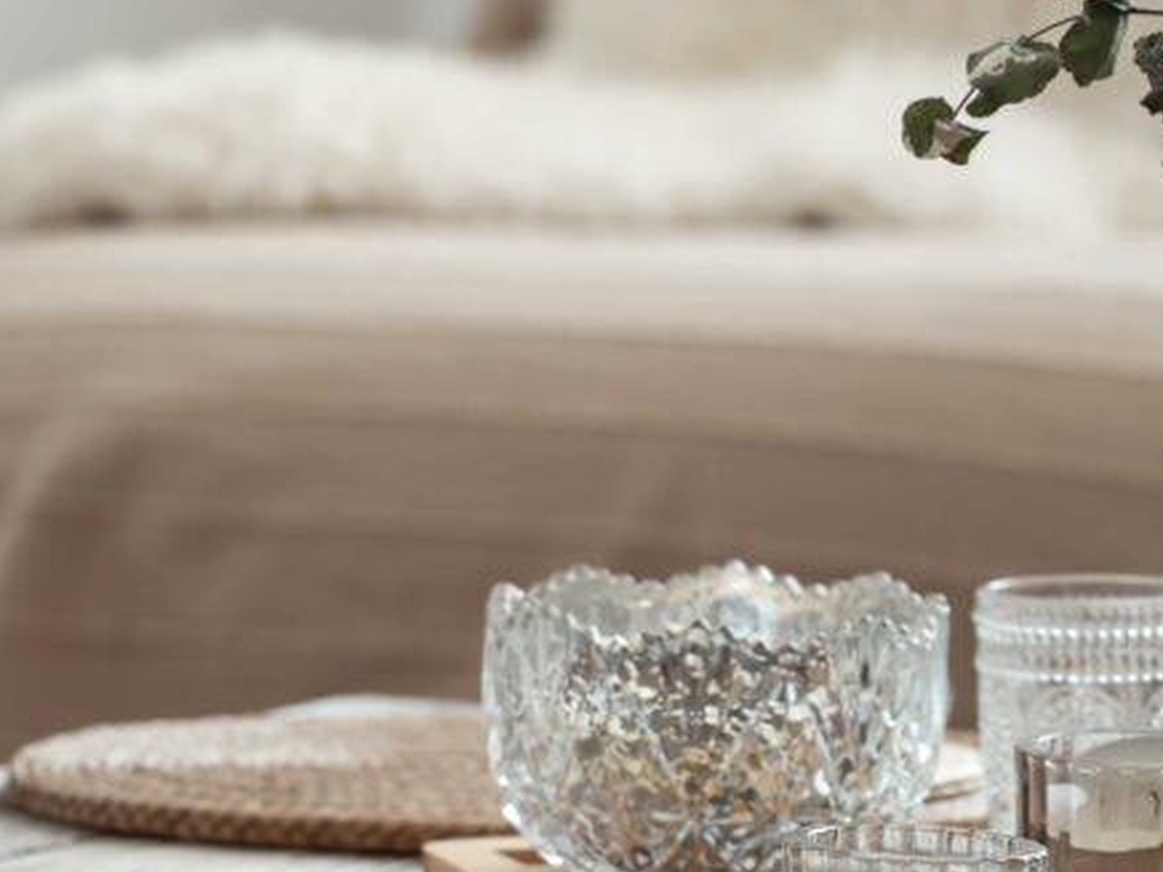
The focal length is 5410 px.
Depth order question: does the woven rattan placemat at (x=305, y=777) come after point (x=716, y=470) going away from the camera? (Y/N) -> N
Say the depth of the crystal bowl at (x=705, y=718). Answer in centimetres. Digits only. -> 152
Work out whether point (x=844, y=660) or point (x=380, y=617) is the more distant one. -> point (x=380, y=617)
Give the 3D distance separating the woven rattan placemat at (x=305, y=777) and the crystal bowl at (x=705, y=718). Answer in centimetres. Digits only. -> 24
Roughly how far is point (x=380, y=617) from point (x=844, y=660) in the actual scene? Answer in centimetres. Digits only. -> 81
